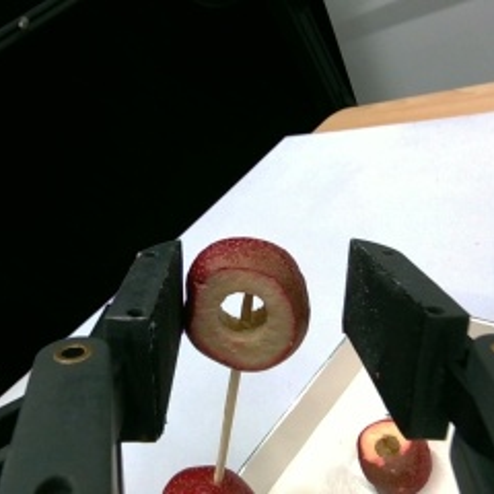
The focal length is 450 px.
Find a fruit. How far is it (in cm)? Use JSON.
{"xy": [394, 455], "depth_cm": 18.2}
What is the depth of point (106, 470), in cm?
4.9
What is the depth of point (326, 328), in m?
0.292
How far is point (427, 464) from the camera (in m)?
0.181
